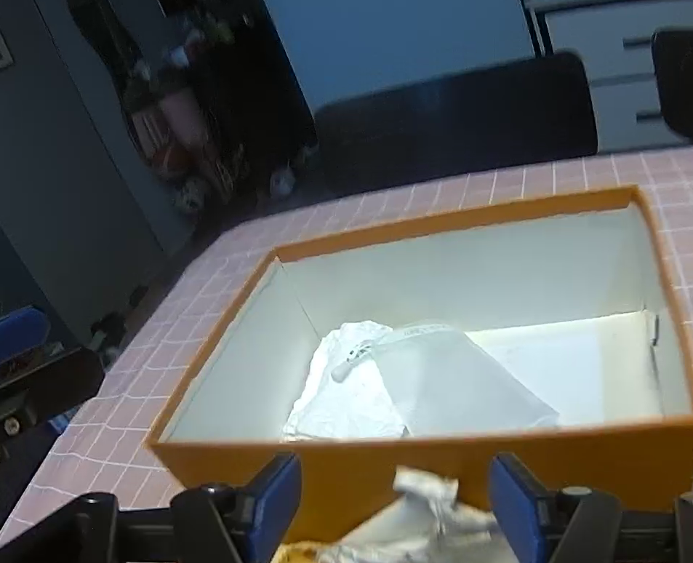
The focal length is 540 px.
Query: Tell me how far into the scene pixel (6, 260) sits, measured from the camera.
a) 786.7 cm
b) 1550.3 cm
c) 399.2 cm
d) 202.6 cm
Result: d) 202.6 cm
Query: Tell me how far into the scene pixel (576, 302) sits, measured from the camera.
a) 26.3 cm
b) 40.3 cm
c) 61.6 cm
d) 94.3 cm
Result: b) 40.3 cm
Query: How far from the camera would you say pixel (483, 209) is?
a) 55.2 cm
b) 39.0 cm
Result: b) 39.0 cm
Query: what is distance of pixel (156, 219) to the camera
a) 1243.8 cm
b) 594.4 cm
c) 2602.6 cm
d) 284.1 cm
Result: d) 284.1 cm
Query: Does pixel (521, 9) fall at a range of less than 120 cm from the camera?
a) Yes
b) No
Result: b) No
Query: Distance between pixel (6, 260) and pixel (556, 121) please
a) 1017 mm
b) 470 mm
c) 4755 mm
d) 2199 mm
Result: d) 2199 mm
